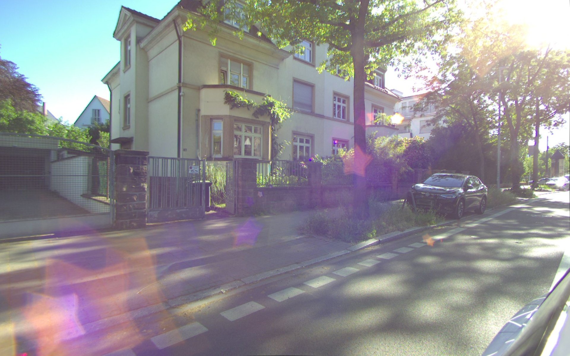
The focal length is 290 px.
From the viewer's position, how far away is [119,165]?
687 centimetres

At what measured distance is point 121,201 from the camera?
22.5ft

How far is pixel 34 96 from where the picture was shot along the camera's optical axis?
1531 inches

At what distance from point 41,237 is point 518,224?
1286cm

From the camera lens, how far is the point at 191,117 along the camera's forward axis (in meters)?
13.4

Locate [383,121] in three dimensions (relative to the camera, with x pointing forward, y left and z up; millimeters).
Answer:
(25434, -8792, 4412)

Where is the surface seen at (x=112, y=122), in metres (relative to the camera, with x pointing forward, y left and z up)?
(21.87, 12.54, 3.75)

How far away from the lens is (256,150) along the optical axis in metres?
16.3

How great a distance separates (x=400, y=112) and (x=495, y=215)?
33457 millimetres

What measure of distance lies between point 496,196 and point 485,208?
3.75 metres

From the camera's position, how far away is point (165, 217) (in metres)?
7.75

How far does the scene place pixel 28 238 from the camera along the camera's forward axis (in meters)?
5.79

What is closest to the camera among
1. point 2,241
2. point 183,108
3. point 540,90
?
point 2,241

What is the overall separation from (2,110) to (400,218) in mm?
30895

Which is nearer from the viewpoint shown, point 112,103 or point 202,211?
point 202,211

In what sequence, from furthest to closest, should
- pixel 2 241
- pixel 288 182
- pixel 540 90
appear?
pixel 540 90, pixel 288 182, pixel 2 241

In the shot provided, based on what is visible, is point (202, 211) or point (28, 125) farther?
point (28, 125)

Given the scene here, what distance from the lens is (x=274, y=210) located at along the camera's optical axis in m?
9.94

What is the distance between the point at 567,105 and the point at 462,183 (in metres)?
29.3

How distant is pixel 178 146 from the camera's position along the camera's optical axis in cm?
1317

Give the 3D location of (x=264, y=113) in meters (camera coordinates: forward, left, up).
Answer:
(14.67, 0.85, 2.92)

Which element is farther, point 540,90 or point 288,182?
point 540,90

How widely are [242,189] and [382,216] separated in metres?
4.23
